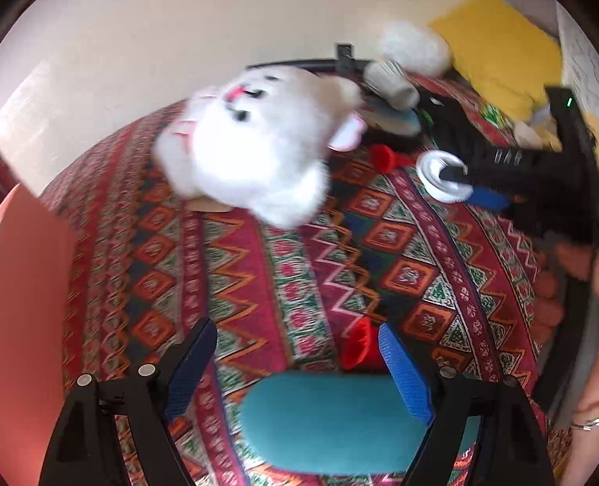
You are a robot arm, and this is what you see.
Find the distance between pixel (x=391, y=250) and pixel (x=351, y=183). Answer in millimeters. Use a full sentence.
In the real scene, pixel (x=391, y=250) and pixel (x=351, y=183) are separated by 88 mm, point to point.

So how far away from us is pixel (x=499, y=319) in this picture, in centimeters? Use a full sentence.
Pixel (x=499, y=319) is at a depth of 15.6 cm.

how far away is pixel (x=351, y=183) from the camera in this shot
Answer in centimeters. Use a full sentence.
Pixel (x=351, y=183) has a depth from the camera of 25.1 cm.

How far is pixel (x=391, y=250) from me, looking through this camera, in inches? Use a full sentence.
Along the camera's viewing axis, pixel (x=391, y=250) is 8.0 in out.

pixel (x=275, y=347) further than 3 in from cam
Yes

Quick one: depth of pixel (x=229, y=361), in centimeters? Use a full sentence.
In this image, the depth of pixel (x=229, y=361) is roughly 16.2 cm.

